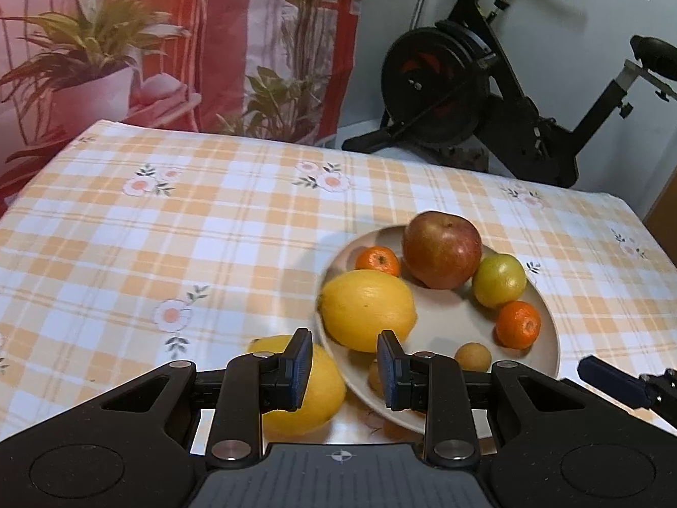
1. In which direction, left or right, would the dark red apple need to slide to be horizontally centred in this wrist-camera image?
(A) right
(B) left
(B)
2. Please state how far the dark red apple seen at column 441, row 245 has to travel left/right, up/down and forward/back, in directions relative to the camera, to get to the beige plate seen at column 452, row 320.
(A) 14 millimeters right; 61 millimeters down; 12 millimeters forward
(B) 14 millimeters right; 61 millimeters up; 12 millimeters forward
(A)
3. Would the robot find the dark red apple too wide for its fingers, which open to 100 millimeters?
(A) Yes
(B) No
(B)
